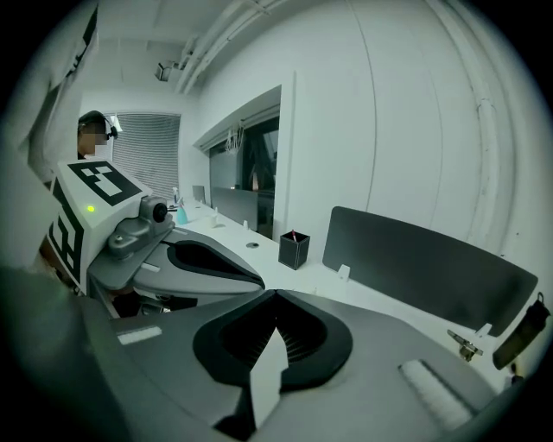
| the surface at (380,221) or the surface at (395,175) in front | surface at (380,221) |
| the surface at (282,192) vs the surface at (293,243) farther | surface at (282,192) |
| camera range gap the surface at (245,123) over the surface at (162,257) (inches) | 41.0 |
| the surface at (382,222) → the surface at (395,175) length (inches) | 11.6 |
